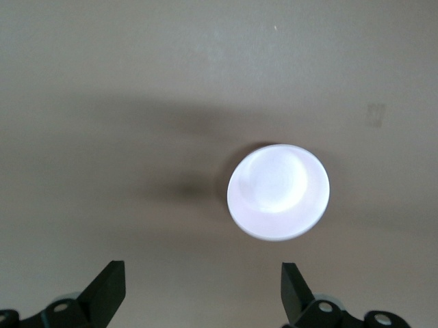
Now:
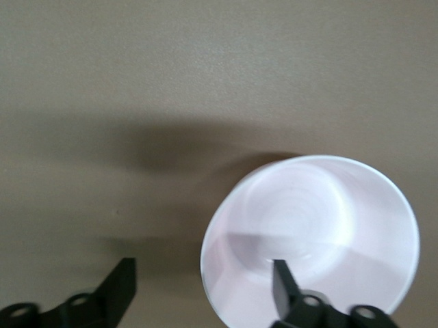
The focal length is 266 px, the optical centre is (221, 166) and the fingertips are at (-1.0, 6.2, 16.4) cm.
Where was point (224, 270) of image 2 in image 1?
[237, 200]
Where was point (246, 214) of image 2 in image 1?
[249, 173]
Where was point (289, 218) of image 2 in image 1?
[272, 176]
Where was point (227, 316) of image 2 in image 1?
[240, 222]
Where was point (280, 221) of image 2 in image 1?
[267, 176]
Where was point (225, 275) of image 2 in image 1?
[238, 203]
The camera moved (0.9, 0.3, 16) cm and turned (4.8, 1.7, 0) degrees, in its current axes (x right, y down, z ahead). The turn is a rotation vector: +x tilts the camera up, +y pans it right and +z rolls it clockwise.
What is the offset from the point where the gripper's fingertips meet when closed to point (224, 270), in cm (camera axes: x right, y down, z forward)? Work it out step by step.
In image 1: (237, 200)
Lens distortion: small
Without the rotation = (237, 200) rotated by (-4.8, -1.7, 0) degrees = (229, 223)
Parallax in y = 223 - 270 = -47 px
Pixels from centre = 223 - 166 = 57 px
Depth = (focal length * move down - pixels from centre * move ahead) / parallax = (266 * 0.3 - 57 * 16) / (-47) = (79.8 - 912) / (-47) = -832.2 / (-47) = 17.7 cm
Right of the camera = (x - centre x) * depth / focal length = (224 - 221) * 17.7 / 266 = 0.2 cm
Down from the camera = (y - centre y) * depth / focal length = (270 - 166) * 17.7 / 266 = 6.9 cm
Offset = (right, down, depth) - fingertips = (0.2, 6.9, 17.7) - (-1.0, 6.2, 16.4) = (1.2, 0.7, 1.3) cm
Between the fingers? maybe
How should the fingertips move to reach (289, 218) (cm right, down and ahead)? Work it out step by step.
In image 1: (272, 176)
Lens distortion: small
Without the rotation = (272, 176) rotated by (-4.8, -1.7, 0) degrees = (264, 198)
Parallax in x = 264 - 289 = -25 px
Pixels from centre = 264 - 221 = 43 px
Depth = (focal length * move right - pixels from centre * move ahead) / parallax = (266 * 0.9 - 43 * 16) / (-25) = (239.4 - 688) / (-25) = -448.6 / (-25) = 17.9 cm
Right of the camera = (x - centre x) * depth / focal length = (289 - 221) * 17.9 / 266 = 4.6 cm
Down from the camera = (y - centre y) * depth / focal length = (218 - 166) * 17.9 / 266 = 3.5 cm
Offset = (right, down, depth) - fingertips = (4.6, 3.5, 17.9) - (-1.0, 6.2, 16.4) = (5.6, -2.7, 1.5) cm
Between the fingers? no
